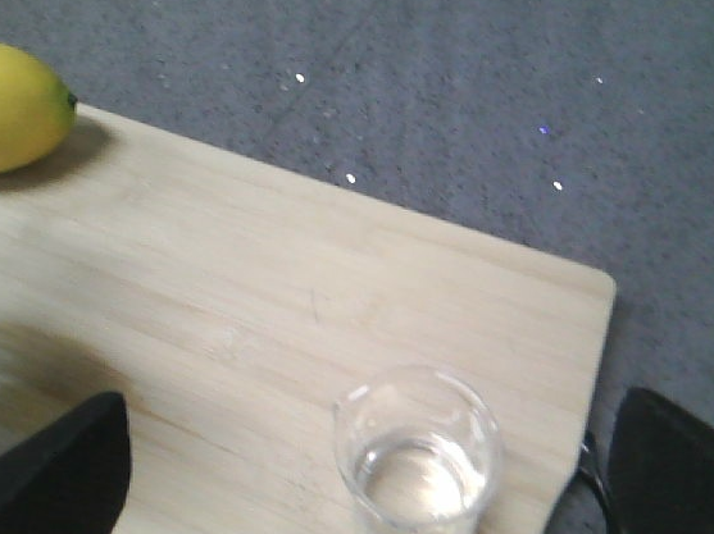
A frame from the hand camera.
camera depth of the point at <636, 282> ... 31.3 centimeters.
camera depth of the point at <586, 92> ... 41.3 centimeters.
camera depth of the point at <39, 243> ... 31.1 centimeters.
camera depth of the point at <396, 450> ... 24.1 centimeters.
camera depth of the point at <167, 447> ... 24.3 centimeters.
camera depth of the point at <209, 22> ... 46.9 centimeters.
